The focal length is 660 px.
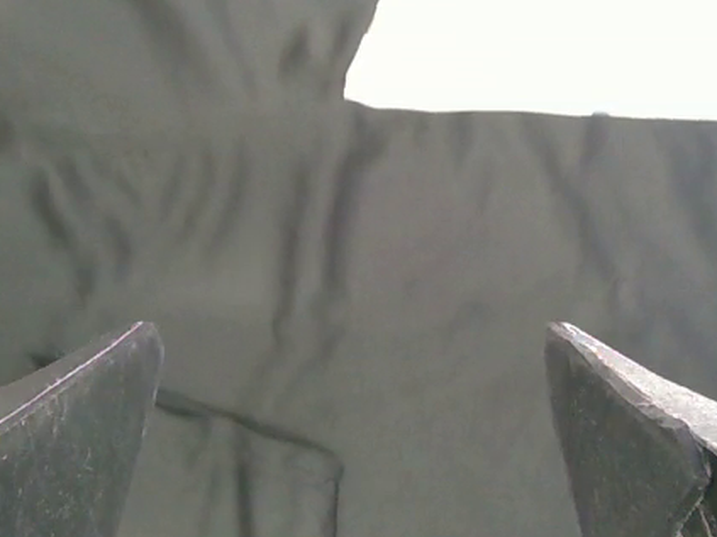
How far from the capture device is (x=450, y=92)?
32.1 centimetres

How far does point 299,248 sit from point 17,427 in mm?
213

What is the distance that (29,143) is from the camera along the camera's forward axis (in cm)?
27.6

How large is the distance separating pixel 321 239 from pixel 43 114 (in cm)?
12.9

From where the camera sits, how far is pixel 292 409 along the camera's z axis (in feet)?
1.000

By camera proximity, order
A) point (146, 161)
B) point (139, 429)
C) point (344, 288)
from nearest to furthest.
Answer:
point (139, 429) < point (146, 161) < point (344, 288)

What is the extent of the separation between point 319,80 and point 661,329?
0.224 meters

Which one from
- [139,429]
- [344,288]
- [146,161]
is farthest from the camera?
[344,288]

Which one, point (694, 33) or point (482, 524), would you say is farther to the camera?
point (694, 33)

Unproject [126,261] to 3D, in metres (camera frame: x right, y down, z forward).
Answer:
(-0.099, -0.003, 0.286)

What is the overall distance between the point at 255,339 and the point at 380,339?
0.058 meters

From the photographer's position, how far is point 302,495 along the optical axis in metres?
0.307

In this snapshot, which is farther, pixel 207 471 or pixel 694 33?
pixel 694 33

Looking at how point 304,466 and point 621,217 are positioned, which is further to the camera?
point 621,217

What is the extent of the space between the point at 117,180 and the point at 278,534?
17.2cm

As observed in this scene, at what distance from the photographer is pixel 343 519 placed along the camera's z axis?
0.311 m

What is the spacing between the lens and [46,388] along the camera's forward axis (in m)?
0.106

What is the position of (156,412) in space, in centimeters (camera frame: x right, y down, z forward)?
(-8.6, 6.2, 29.0)

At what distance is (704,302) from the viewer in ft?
1.179

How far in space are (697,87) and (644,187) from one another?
0.224ft

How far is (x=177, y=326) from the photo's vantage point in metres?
0.292

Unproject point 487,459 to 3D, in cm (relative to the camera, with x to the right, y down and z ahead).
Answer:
(6.4, 9.4, 32.9)

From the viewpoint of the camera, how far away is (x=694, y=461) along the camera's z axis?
0.264 ft
